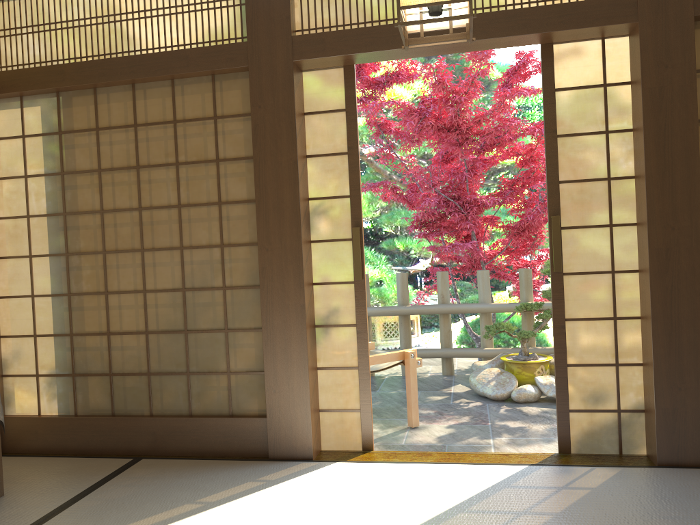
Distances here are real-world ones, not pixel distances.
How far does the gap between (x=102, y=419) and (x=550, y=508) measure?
2602mm

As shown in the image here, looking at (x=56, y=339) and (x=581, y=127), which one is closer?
(x=581, y=127)

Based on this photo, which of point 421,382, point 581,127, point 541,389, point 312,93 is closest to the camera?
point 581,127

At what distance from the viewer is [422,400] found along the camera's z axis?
16.5ft

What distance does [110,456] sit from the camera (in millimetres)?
3653

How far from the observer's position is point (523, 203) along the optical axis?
22.2ft

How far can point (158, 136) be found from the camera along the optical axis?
3.62 metres

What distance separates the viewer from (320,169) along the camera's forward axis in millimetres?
3548

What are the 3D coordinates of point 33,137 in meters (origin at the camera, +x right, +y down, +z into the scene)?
(-1.97, -0.78, 3.78)

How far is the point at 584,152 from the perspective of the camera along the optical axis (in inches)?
129

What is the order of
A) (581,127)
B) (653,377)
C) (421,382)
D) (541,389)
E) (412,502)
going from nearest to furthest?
(412,502), (653,377), (581,127), (541,389), (421,382)

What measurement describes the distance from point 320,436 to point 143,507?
110cm

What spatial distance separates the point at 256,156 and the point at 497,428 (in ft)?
8.00

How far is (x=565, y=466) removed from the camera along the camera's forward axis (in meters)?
3.09

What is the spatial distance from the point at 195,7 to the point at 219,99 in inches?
22.1

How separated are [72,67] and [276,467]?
2.62 meters

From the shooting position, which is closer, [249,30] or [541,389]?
[249,30]

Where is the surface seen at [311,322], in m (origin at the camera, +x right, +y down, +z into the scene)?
(-0.22, 0.34, 3.49)

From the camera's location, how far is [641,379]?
3.24 m

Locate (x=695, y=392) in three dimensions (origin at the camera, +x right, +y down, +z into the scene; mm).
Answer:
(1714, 646, 3006)

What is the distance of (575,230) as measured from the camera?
3.29m

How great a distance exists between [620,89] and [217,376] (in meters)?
2.76
